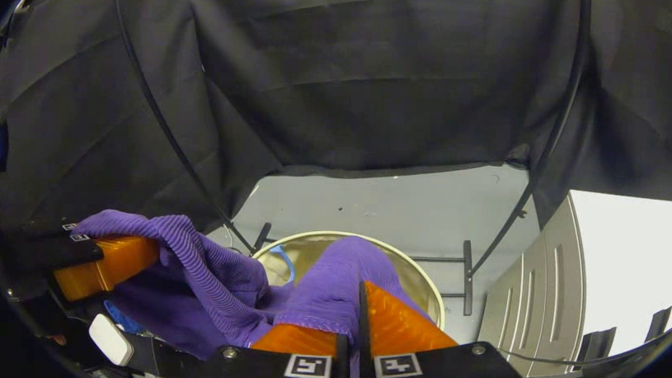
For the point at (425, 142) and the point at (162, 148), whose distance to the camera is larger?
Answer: The point at (425, 142)
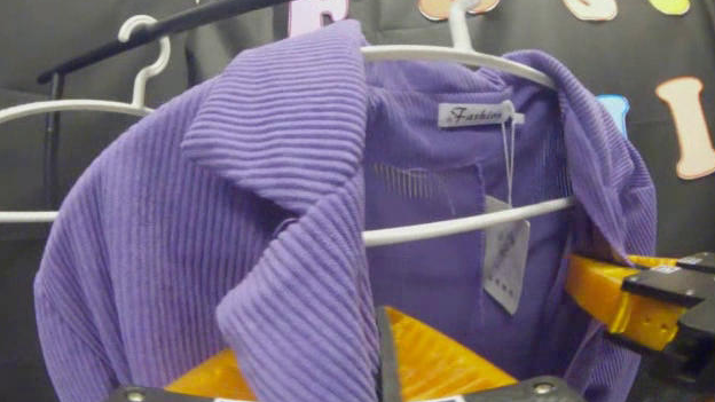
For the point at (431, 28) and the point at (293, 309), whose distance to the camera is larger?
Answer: The point at (431, 28)
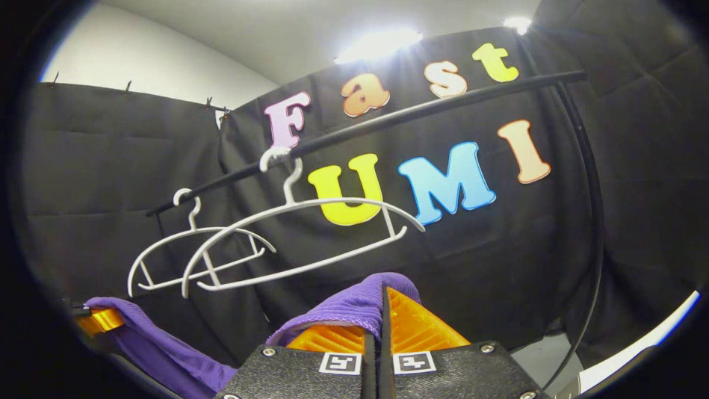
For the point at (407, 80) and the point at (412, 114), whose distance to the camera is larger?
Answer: The point at (407, 80)
